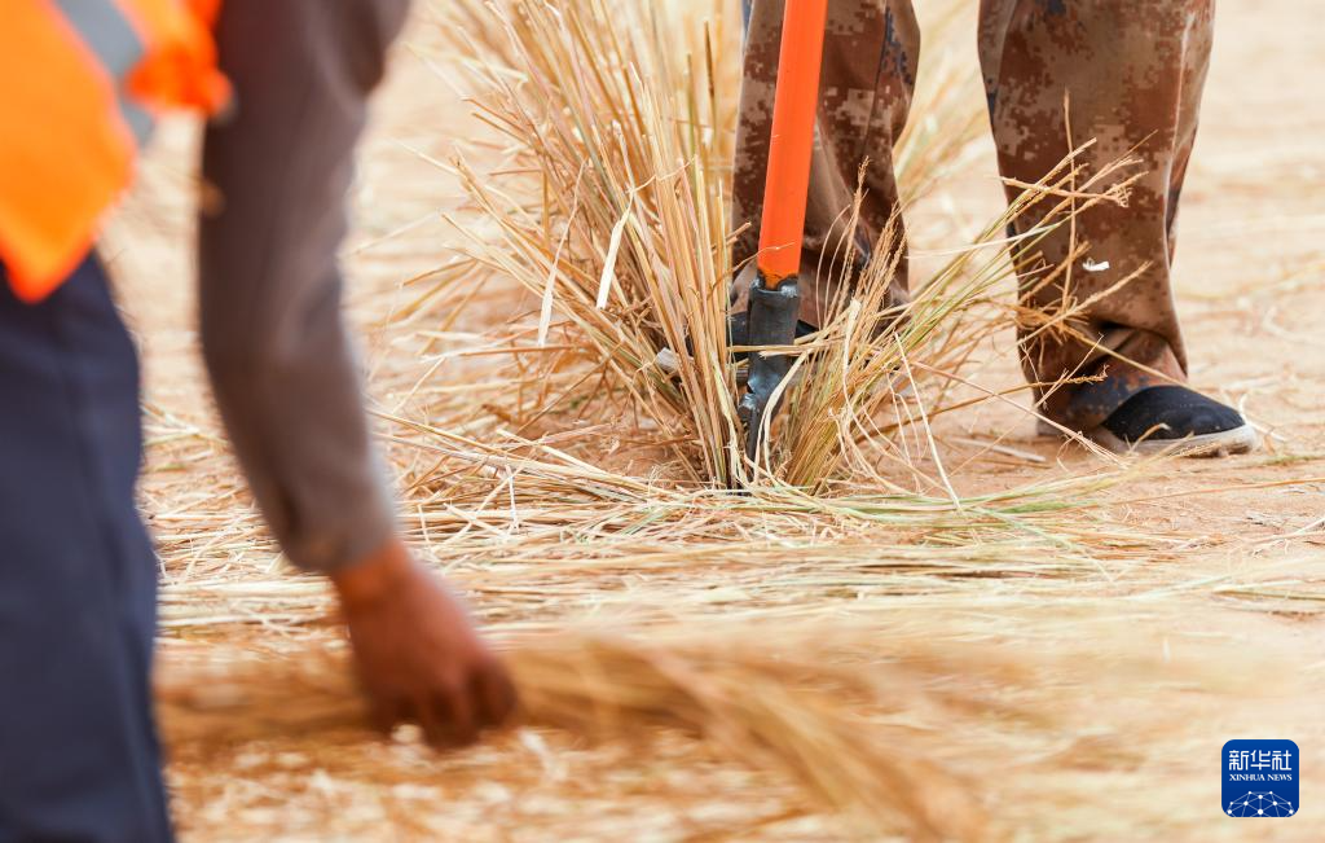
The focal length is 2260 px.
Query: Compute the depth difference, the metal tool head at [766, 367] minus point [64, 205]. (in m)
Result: 1.04 m
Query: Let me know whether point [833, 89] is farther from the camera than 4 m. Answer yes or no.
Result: no
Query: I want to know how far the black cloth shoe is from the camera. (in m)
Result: 2.76 m
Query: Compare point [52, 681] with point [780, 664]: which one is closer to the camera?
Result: point [52, 681]
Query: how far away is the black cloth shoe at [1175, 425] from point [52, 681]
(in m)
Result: 1.59 m
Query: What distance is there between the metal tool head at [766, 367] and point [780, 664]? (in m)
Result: 0.72 m
